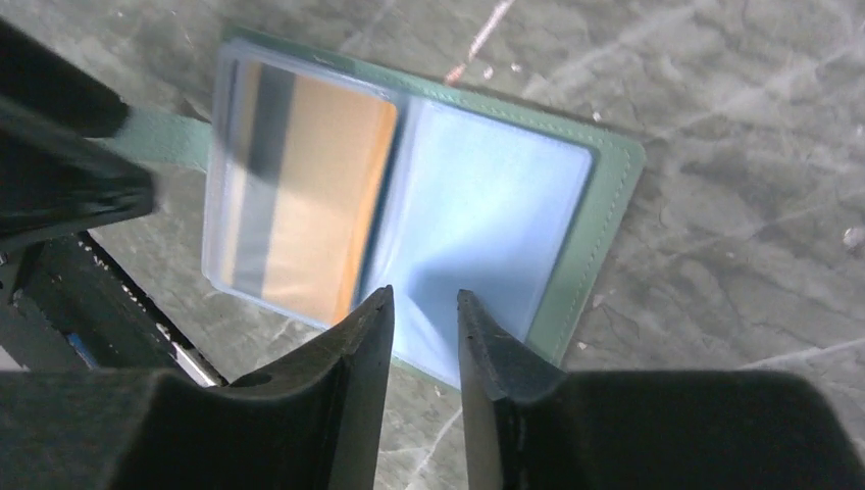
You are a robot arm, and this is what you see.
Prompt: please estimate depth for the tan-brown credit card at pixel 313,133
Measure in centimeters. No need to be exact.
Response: I'd say 15 cm.

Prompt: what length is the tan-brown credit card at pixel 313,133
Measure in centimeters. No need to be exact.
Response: close to 9 cm

